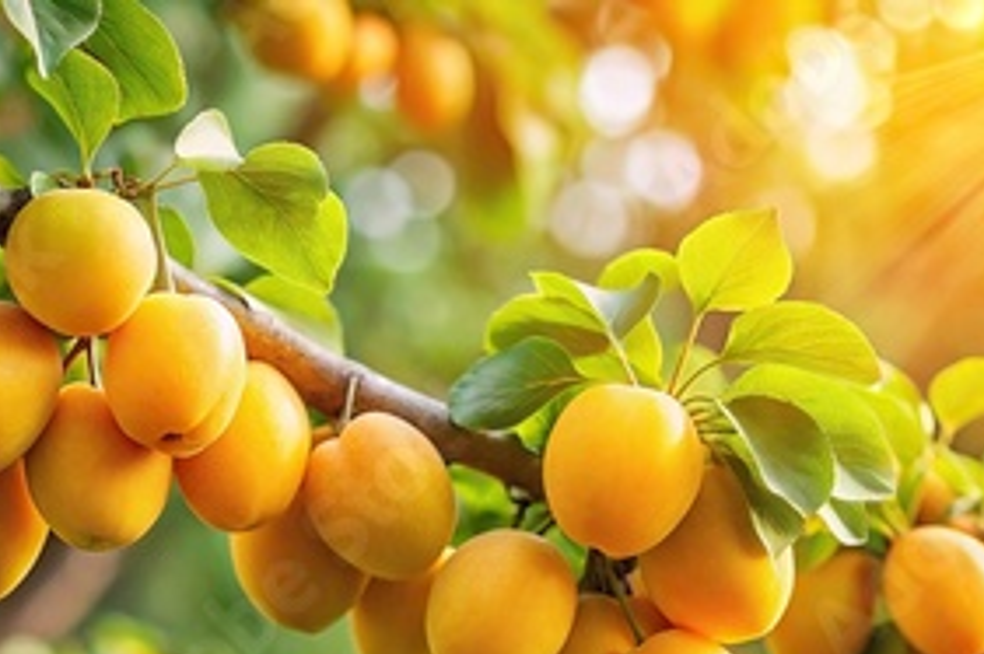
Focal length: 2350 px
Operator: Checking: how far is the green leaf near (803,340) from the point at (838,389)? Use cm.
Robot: about 1.6 centimeters
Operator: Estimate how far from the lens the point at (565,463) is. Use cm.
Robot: about 60.6 centimeters
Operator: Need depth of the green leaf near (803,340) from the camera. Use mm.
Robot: about 641 millimeters
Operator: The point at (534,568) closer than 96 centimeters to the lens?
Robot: yes
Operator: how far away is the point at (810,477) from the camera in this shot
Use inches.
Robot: about 24.0 inches
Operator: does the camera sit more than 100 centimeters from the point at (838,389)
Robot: no
